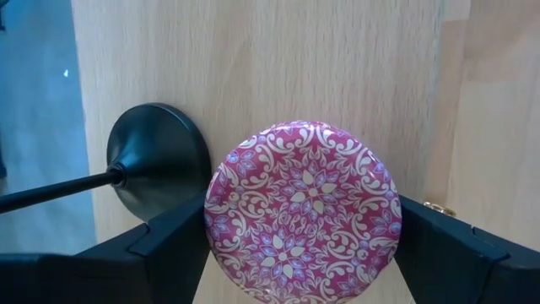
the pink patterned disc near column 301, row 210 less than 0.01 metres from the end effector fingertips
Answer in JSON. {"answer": false}
